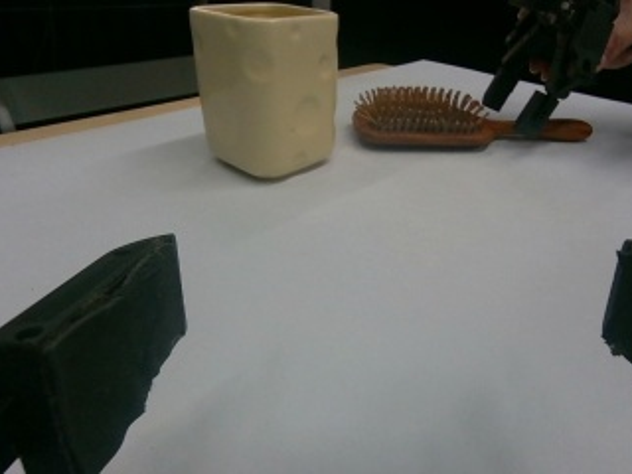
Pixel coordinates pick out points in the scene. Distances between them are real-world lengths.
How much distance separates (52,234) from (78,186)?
2.54 inches

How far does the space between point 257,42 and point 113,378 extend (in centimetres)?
24.4

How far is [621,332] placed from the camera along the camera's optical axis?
80 mm

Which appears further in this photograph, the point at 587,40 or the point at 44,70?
the point at 44,70

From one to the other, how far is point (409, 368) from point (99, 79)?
1738 millimetres

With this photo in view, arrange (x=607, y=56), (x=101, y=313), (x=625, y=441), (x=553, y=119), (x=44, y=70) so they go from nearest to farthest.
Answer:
(x=101, y=313) < (x=625, y=441) < (x=607, y=56) < (x=553, y=119) < (x=44, y=70)

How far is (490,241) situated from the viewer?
263 millimetres

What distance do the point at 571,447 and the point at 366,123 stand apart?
30.0cm

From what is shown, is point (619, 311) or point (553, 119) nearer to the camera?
point (619, 311)

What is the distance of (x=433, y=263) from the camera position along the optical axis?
0.800 feet

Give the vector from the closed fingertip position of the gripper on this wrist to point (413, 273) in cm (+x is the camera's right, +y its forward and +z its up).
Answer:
(3.5, 12.5, -1.3)

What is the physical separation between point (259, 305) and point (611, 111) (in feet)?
1.696

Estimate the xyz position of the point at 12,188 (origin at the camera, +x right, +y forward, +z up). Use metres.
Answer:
(-0.211, 0.318, 0.034)

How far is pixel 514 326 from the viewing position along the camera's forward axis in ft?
0.661

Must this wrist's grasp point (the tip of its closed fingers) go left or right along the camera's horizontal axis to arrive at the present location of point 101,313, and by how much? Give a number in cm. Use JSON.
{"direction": "left", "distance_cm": 5.2}

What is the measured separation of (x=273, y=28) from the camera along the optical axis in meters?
0.267

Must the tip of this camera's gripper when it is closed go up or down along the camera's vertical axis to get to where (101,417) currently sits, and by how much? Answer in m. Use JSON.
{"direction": "down", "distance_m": 0.020}

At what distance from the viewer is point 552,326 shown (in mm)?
201

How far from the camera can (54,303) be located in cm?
6.7

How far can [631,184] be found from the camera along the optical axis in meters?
0.331

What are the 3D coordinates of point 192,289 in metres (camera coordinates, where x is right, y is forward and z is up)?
(-0.063, 0.227, -0.027)

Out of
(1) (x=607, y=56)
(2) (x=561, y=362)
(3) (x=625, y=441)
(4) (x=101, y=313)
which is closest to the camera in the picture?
(4) (x=101, y=313)

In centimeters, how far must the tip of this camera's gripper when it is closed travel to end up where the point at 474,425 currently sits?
9.0

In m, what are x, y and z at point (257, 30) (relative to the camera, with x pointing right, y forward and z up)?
(-0.035, 0.266, 0.126)

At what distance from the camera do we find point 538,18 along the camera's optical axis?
37.7cm

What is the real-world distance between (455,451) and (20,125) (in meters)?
1.770

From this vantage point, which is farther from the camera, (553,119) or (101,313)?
(553,119)
